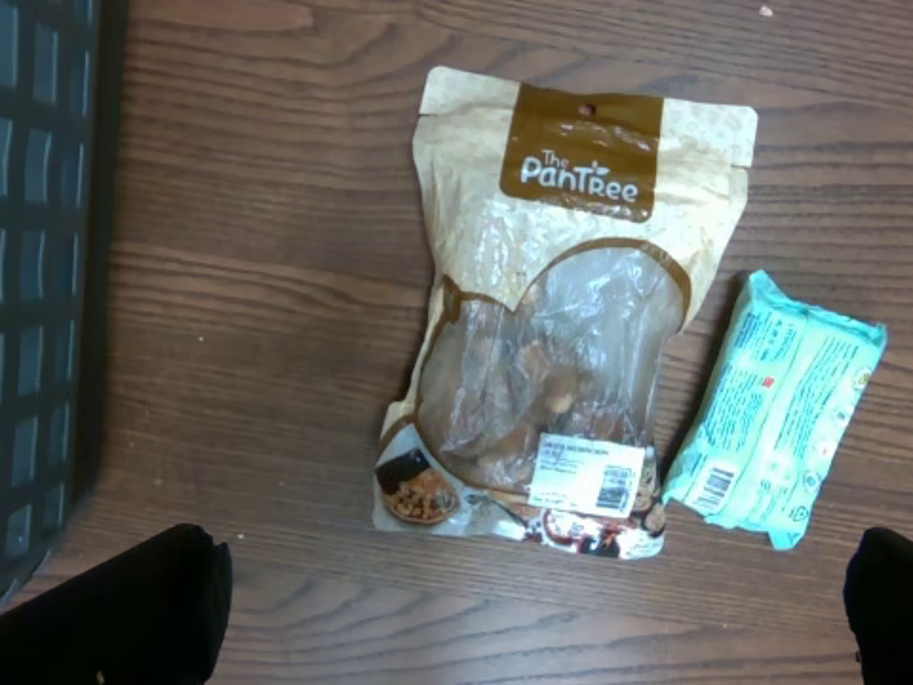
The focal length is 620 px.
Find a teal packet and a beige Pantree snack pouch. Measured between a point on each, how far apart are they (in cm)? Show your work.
Teal packet: at (801, 352), depth ~ 29.2 cm
Beige Pantree snack pouch: at (584, 187), depth ~ 28.0 cm
Difference in the image plane ~ 12.9 cm
Depth difference = 29.2 - 28.0 = 1.2 cm
Straight-line distance = sqrt(difference in the image plane**2 + depth difference**2) = sqrt(12.9**2 + 1.2**2) = 13.0 cm
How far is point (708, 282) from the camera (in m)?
0.296
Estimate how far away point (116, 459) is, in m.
0.318
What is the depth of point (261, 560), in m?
0.327
